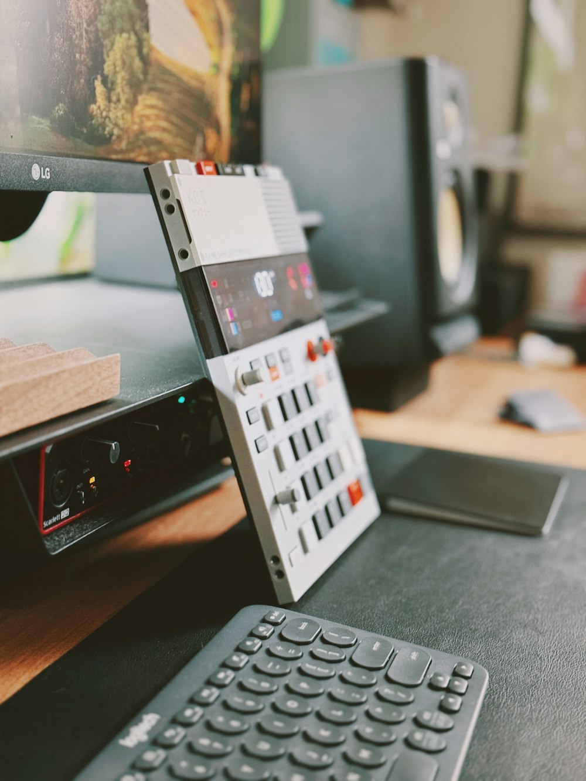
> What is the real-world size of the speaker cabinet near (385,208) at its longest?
27.0 centimeters
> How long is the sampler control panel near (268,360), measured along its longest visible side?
23.1 centimeters
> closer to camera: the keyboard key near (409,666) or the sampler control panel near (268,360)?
The keyboard key
